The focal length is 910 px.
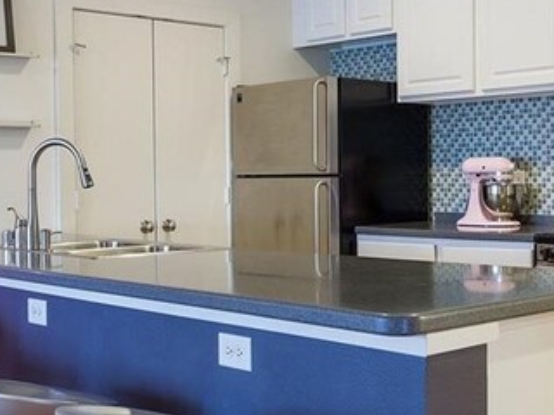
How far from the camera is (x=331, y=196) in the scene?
4463 mm

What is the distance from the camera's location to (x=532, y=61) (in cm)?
394

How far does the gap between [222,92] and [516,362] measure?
135 inches

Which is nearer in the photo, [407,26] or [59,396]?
[59,396]

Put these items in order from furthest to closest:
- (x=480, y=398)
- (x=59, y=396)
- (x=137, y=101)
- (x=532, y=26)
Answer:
(x=137, y=101), (x=532, y=26), (x=59, y=396), (x=480, y=398)

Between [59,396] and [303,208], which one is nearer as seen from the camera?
[59,396]

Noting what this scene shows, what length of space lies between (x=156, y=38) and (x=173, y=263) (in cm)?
240

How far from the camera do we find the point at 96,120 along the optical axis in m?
4.54

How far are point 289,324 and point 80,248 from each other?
205cm

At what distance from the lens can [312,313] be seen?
172 centimetres

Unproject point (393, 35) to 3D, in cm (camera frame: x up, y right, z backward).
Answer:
(91, 62, -475)

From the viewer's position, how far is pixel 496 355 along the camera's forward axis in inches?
69.5

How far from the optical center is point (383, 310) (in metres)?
1.63

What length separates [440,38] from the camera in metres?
4.33

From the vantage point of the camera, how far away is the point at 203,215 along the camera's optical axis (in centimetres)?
494

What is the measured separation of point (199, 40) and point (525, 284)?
3.26m

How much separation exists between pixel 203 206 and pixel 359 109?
102 centimetres

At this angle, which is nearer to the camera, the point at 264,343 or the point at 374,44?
the point at 264,343

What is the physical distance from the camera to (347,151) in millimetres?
4477

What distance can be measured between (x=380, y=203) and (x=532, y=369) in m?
2.81

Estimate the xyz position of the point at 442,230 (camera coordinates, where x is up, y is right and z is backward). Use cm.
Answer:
(-11, 76, -414)

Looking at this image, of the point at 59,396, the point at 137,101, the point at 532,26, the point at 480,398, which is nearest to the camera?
the point at 480,398

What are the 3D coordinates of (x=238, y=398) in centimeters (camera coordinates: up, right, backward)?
(-42, -8, -204)
